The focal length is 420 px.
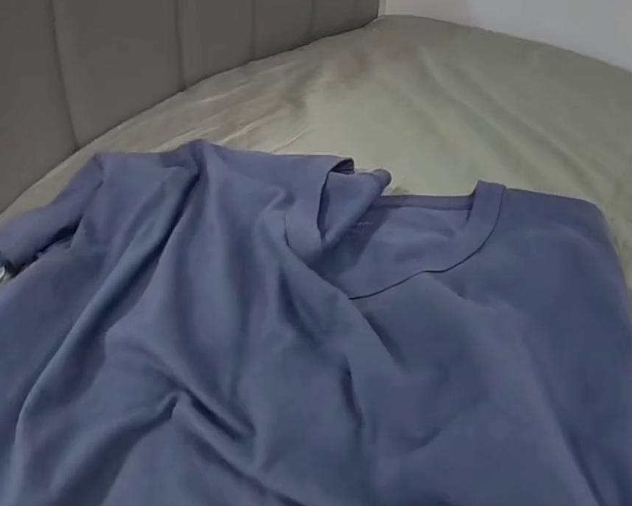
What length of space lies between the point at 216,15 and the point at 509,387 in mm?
581

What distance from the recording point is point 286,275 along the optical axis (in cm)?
22.4

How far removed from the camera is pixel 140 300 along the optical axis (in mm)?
229

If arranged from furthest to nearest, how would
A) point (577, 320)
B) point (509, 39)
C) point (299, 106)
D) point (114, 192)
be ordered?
point (509, 39), point (299, 106), point (114, 192), point (577, 320)

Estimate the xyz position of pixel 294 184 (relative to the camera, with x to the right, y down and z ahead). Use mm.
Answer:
(-15, -43, 274)

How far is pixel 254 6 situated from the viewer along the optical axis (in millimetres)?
579

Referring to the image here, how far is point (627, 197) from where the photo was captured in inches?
11.07

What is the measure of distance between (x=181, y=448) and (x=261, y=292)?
88mm

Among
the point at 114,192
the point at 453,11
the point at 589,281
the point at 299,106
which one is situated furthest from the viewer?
the point at 453,11

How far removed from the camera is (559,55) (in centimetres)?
70.2

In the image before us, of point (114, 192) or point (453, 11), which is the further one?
point (453, 11)

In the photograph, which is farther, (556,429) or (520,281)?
(520,281)

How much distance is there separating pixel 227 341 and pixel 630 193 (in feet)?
1.082

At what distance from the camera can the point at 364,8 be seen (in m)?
0.856

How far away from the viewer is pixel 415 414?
0.476 ft

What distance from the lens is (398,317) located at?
0.179m

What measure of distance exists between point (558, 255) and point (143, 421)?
0.233 meters

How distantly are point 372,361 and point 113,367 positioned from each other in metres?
0.131

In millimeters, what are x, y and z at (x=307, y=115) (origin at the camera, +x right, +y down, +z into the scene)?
(-14, -132, 404)

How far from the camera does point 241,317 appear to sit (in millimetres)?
211

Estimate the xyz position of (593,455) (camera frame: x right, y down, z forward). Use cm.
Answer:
(10.0, 7.6, 11.9)

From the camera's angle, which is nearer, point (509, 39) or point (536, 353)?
point (536, 353)

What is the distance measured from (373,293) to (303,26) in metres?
0.651
